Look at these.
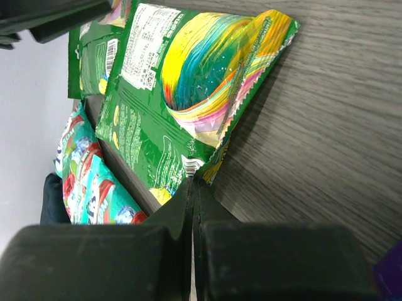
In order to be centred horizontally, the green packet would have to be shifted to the right.
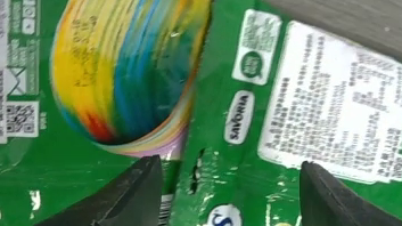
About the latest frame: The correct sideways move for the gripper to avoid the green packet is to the left.
